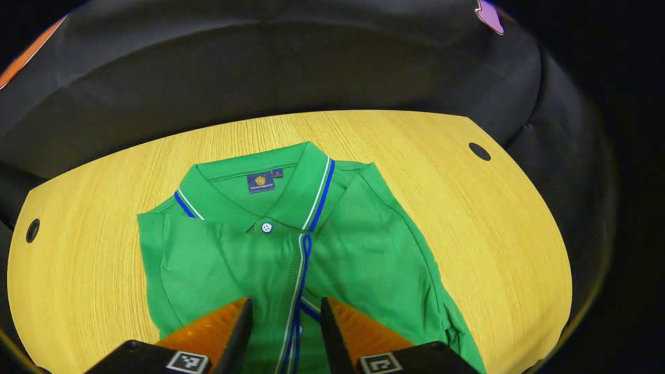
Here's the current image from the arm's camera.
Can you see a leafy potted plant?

No

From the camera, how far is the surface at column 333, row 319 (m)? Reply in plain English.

Looks like 0.107 metres.

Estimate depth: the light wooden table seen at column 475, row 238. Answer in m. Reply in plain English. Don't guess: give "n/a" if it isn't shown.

Its depth is about 0.220 metres.

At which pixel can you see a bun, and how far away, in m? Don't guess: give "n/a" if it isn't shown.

n/a

